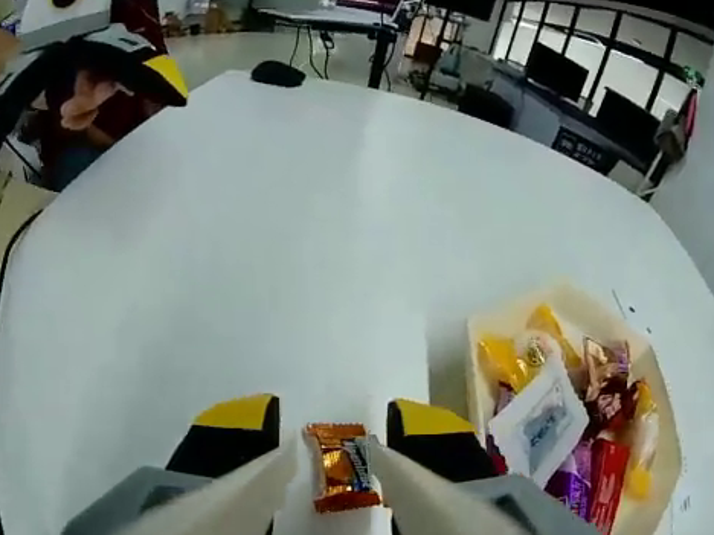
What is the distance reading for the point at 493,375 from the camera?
6.76 inches

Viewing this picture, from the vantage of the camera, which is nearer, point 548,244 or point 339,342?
point 339,342

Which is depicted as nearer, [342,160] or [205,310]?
[205,310]

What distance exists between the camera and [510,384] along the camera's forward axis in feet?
0.541

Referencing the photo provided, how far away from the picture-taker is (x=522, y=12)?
3.028 meters

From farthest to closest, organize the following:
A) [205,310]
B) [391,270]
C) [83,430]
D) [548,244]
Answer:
[548,244], [391,270], [205,310], [83,430]

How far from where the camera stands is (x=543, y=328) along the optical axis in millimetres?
208

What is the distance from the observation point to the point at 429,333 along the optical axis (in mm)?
211

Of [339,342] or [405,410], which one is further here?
[339,342]

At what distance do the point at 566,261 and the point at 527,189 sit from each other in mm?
202

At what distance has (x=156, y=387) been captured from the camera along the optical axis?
0.131m

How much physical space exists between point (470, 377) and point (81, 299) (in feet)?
0.793

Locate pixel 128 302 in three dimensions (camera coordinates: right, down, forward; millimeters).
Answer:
(-138, 23, 160)

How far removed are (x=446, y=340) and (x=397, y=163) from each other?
281 millimetres

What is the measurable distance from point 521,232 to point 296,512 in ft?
1.249

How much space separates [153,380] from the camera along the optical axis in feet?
0.438

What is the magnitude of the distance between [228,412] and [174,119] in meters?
0.447

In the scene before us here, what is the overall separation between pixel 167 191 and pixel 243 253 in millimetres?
112

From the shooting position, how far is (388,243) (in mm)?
274

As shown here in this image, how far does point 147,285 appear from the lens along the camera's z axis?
173 mm

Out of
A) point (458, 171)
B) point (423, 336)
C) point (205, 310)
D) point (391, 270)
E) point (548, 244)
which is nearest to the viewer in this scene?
point (205, 310)

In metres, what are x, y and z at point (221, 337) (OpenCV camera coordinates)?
(-0.075, 0.040, 0.166)

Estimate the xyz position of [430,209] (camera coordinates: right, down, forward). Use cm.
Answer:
(8.2, -6.3, 34.3)
